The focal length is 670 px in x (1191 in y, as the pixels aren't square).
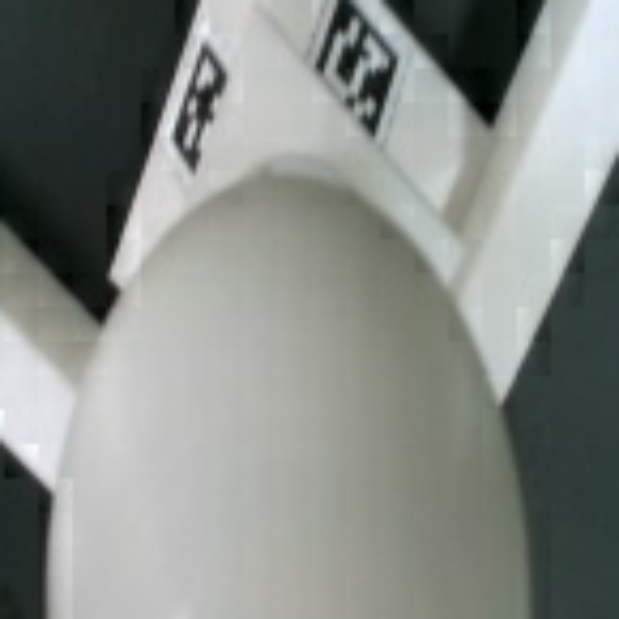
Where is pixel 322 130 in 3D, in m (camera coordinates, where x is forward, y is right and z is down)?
(0.146, 0.003, -0.022)

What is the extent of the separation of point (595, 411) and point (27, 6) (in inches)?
7.60

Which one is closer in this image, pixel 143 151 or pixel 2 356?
pixel 2 356

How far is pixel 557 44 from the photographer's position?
0.183 metres

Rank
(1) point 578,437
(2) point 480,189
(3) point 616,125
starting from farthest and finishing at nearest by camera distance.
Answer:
(1) point 578,437, (2) point 480,189, (3) point 616,125

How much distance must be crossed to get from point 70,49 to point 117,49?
0.014 meters

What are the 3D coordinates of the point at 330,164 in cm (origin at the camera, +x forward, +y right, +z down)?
(14.7, 0.5, -1.8)

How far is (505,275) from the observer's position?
0.183 m

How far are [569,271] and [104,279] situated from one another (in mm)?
148

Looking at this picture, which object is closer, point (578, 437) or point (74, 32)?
point (74, 32)

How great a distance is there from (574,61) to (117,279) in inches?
5.30

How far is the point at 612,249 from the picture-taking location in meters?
0.215

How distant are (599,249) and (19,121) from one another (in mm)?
182

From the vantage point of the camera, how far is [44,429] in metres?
0.189

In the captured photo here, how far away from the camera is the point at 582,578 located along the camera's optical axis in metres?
0.236

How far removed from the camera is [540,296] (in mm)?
183

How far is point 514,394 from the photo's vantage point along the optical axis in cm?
22.4

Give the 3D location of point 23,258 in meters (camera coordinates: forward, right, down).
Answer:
(0.200, -0.086, -0.009)

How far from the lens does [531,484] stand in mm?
230

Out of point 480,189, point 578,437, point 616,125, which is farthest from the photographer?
point 578,437

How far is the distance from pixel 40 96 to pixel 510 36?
14.2cm

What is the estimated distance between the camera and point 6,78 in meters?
0.203
